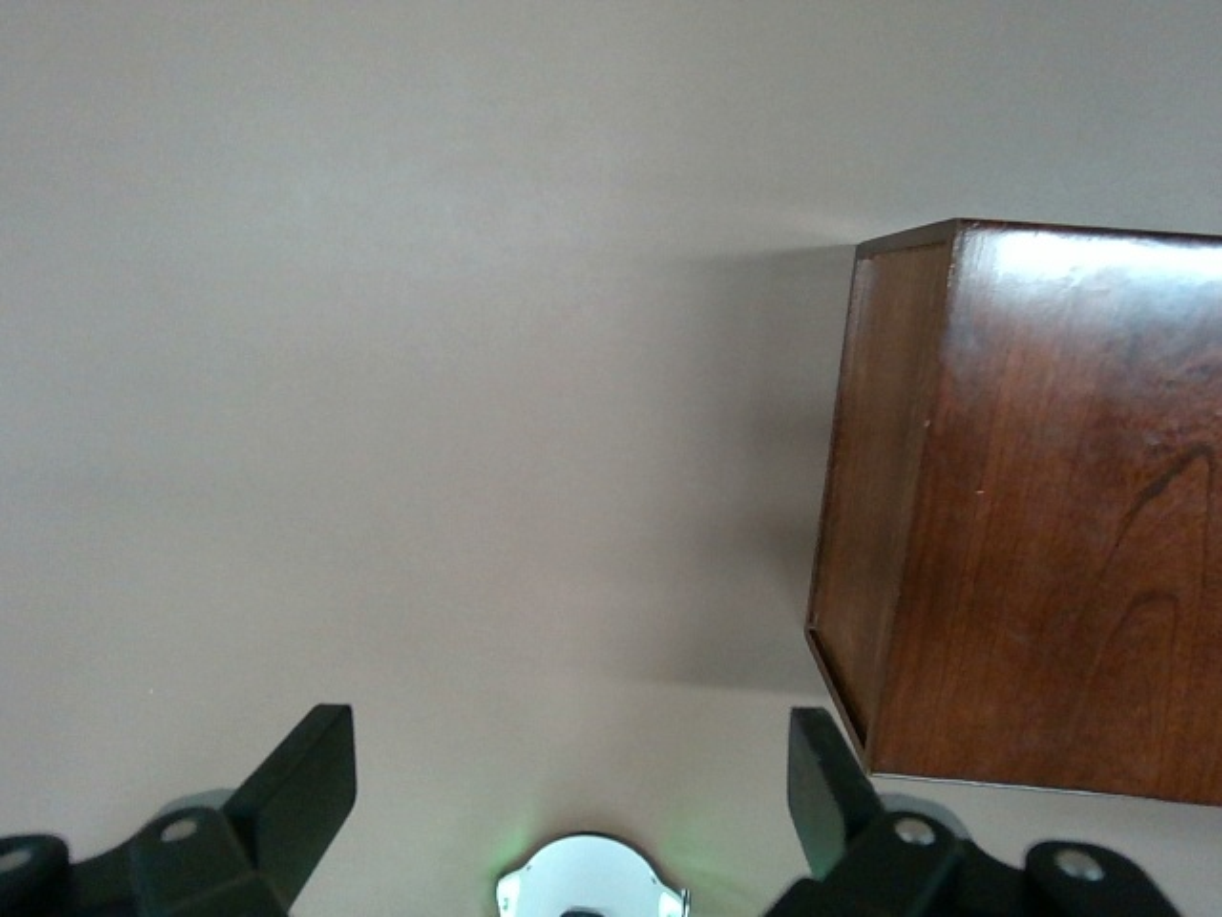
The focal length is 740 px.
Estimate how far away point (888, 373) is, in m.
0.501
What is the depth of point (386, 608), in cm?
69.8
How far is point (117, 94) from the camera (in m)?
0.608
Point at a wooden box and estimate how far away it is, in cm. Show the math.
Location: (1016, 593)
Edges: (1010, 782), (1050, 226)
Size in the image = √((1050 − 1010)² + (782 − 226)²) = 557 px
Real size ≈ 34.0 cm
Depth = focal length × real size ÷ size in the image = 740 × 34.0 ÷ 557 = 45.2 cm
